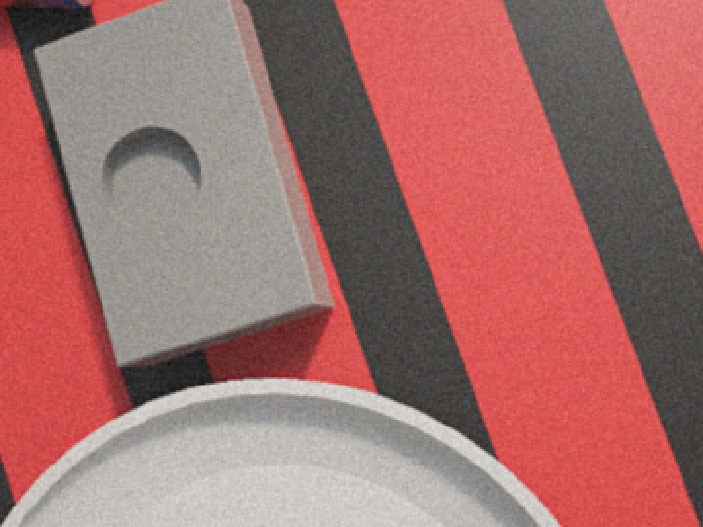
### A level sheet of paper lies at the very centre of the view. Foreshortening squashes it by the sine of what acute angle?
About 76°.

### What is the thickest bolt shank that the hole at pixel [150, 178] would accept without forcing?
About 2 cm.

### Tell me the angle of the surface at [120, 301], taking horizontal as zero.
About 0°.

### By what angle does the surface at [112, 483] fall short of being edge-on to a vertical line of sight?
About 70°.

